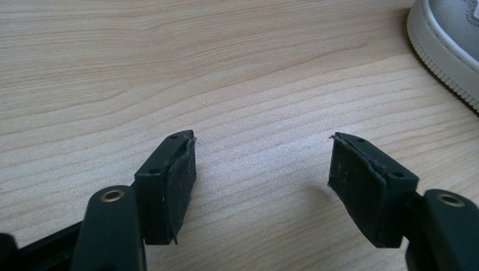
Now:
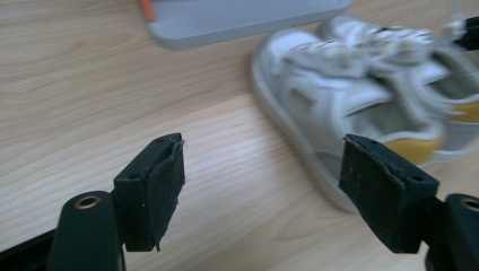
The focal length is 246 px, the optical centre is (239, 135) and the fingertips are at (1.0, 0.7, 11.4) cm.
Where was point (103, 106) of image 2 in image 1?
[237, 52]
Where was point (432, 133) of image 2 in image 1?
out of view
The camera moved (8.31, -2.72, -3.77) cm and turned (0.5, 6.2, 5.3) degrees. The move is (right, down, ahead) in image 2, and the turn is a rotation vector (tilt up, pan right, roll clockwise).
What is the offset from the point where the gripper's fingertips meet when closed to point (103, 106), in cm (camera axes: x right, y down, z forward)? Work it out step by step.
Same point in image 1: (237, 52)
Lens distortion: small
Without the rotation = (237, 52) rotated by (-0.5, -6.2, -5.3) degrees = (203, 55)
Disparity in x = 203 - 103 = 100 px
Pixels from centre = 203 - 239 = -36 px
Depth = (focal length * move right - pixels from centre * move ahead) / disparity = (246 * 8.31 - (-36) * (-3.77)) / 100 = (2044.26 - 135.72) / 100 = 1908.54 / 100 = 19.1 cm
Right of the camera = (x - centre x) * depth / focal length = (103 - 239) * 19.1 / 246 = -10.6 cm
Down from the camera = (y - centre y) * depth / focal length = (106 - 135) * 19.1 / 246 = -2.3 cm
From the fingertips = (right, down, depth) - fingertips = (-10.6, -2.3, 19.1) - (1.0, 0.7, 11.4) = (-11.6, -3.0, 7.7) cm
Between the fingers? no
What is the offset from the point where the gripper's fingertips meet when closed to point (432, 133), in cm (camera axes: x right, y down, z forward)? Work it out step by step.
Same point in image 1: out of view, so can't triangulate
Depth by eye ~ 11.9 cm
Right of the camera = (x - centre x) * depth / focal length = (432 - 239) * 11.9 / 246 = 9.3 cm
Down from the camera = (y - centre y) * depth / focal length = (133 - 135) * 11.9 / 246 = -0.1 cm
From the fingertips = (right, down, depth) - fingertips = (9.3, -0.1, 11.9) - (1.0, 0.7, 11.4) = (8.3, -0.8, 0.5) cm
Between the fingers? no
